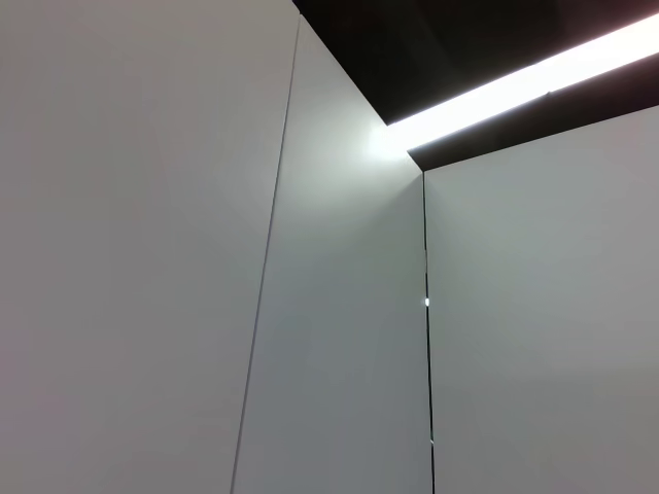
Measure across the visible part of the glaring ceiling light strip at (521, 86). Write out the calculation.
Actual span ≈ 14.6 cm
Endpoints: (516, 72), (528, 102)
Apparent span = √((528 − 516)² + (102 − 72)²) = 32 px
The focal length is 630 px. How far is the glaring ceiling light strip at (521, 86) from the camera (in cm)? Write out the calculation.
Depth = focal length × actual span / apparent span = 630 × 14.6 / 32 = 287.4 cm
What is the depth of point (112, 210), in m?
0.505
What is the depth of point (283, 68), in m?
0.797
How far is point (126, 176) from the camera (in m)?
0.524
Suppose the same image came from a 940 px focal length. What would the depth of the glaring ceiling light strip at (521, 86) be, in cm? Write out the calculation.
Depth = focal length × actual span / apparent span = 940 × 14.6 / 32 = 428.9 cm
